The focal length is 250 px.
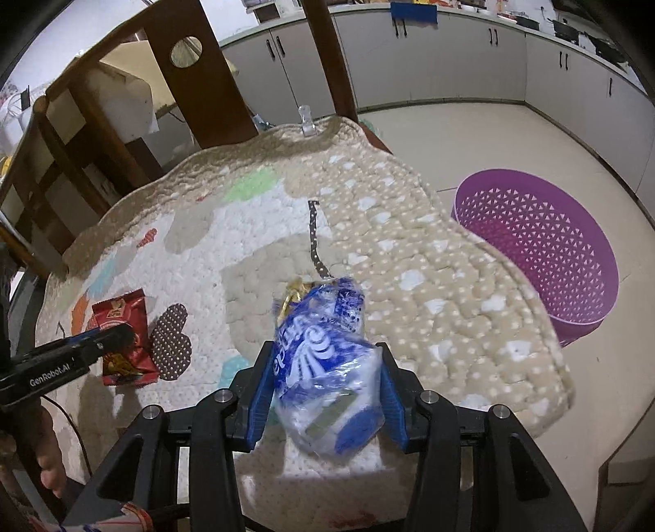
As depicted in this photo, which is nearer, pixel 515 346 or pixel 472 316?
pixel 515 346

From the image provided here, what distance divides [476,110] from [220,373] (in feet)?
6.592

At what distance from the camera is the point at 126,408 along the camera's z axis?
15.9cm

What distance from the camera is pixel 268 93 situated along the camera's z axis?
3.866 ft

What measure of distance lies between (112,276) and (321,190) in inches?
13.39

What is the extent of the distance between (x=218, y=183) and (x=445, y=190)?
2.739 ft

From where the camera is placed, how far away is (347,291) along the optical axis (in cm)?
12.8

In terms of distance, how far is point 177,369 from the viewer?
0.557 feet

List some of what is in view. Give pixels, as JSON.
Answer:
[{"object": "purple perforated basket", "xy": [540, 250]}]

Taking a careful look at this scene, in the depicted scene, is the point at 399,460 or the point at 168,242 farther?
the point at 168,242

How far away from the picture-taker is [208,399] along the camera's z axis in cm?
7.2

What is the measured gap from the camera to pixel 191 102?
26.0 centimetres

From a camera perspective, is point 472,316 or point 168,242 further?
point 168,242

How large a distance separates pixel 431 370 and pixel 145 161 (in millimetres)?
512

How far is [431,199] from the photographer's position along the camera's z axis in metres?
0.191

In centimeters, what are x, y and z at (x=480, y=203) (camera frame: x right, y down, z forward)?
(20.1, -10.0, 26.3)

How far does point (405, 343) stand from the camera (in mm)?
138

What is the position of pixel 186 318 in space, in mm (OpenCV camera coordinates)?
(-122, 33, 200)
